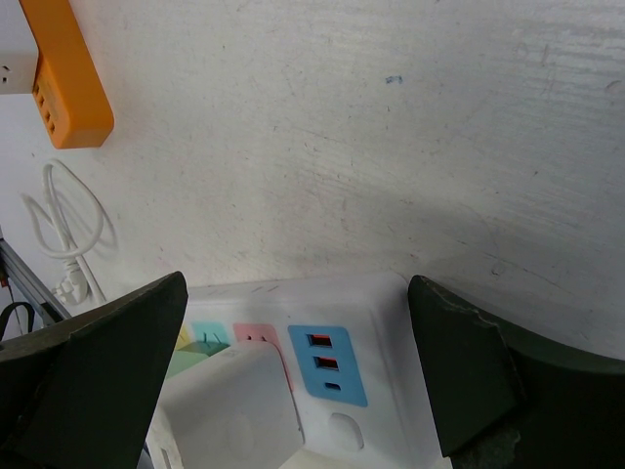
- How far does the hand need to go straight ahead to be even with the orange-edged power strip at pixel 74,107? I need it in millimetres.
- approximately 155 millimetres
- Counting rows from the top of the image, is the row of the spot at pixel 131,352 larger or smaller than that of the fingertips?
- larger
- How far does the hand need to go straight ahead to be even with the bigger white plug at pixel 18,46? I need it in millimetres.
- approximately 168 millimetres
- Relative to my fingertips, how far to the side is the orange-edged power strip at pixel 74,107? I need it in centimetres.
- left 16.0 centimetres
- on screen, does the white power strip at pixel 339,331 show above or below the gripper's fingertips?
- below
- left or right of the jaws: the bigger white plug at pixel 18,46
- left
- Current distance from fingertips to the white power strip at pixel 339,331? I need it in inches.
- approximately 1.0 inches
